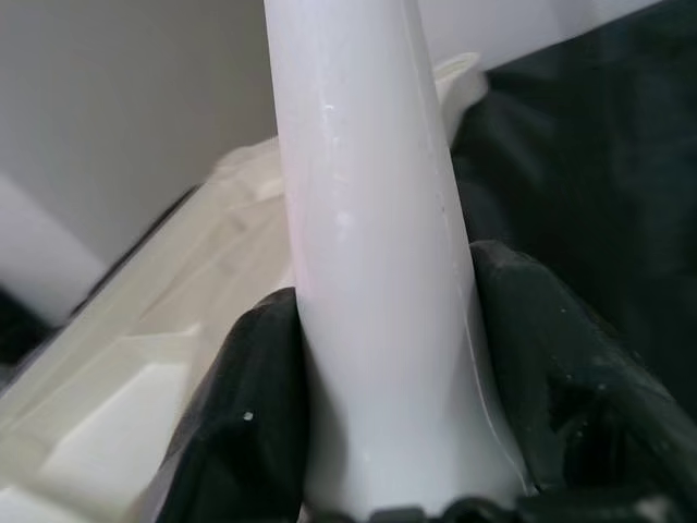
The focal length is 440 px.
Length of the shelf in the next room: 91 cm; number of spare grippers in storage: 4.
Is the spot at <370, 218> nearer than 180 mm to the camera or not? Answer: yep
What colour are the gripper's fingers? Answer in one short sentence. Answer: The gripper's fingers are black.
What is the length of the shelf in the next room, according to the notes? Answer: 91 cm
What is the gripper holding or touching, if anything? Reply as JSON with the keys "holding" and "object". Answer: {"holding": true, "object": "smooth white cylindrical object"}
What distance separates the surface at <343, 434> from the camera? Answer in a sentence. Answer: The estimated depth of the surface at <343, 434> from the camera is 71 mm.
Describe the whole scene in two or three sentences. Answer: Two dark gripper fingers are on either side of a smooth, white, rounded object that stretches up through the middle of the view. Behind it on the left is a cream-coloured item with a moulded, tray-like shape, and on the right is a dark surface. A plain, pale grey area fills the upper left.
